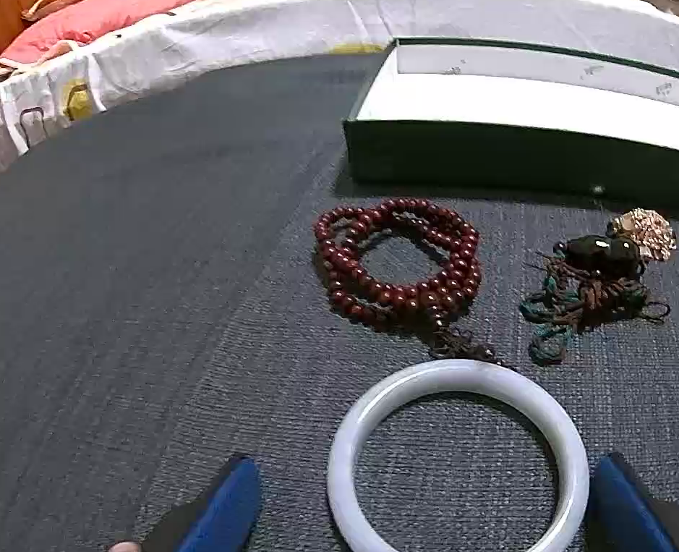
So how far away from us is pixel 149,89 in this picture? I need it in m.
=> roughly 0.667 m
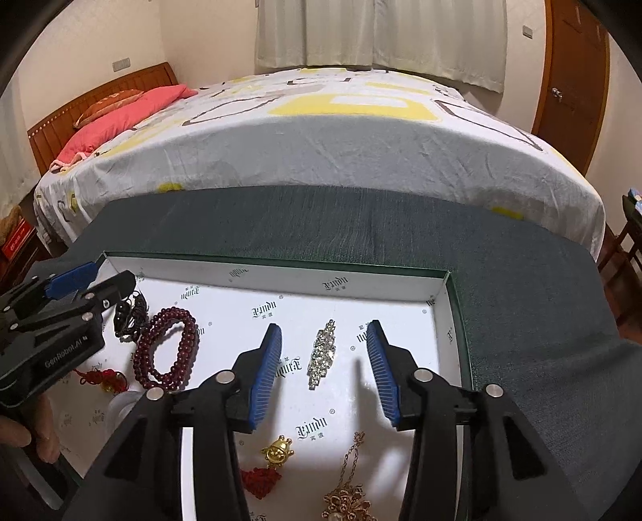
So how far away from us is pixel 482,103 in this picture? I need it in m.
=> roughly 1.130 m
